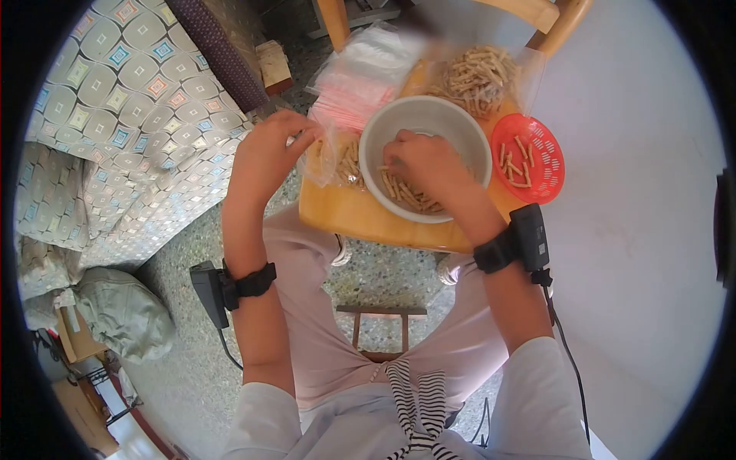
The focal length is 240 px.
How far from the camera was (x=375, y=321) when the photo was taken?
2.658 ft

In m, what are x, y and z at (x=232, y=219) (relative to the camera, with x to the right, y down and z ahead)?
(-0.147, -0.009, 0.212)

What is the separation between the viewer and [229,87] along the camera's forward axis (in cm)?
30.5

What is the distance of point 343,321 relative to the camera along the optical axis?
2.707 feet

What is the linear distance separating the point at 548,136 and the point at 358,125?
0.360m

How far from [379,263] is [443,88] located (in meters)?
0.603

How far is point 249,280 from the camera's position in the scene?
0.719ft

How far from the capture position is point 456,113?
1.037 feet

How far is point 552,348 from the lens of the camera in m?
0.182

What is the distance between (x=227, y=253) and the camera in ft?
0.717

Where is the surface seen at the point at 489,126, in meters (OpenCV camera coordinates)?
(0.217, -0.192, 0.378)

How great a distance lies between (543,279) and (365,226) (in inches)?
10.77

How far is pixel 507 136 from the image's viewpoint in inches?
14.21

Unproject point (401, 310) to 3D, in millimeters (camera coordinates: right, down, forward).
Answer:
(95, 284, 780)

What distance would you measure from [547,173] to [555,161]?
0.030 metres

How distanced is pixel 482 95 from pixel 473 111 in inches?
1.47

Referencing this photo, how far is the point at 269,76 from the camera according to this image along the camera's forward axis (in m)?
0.369
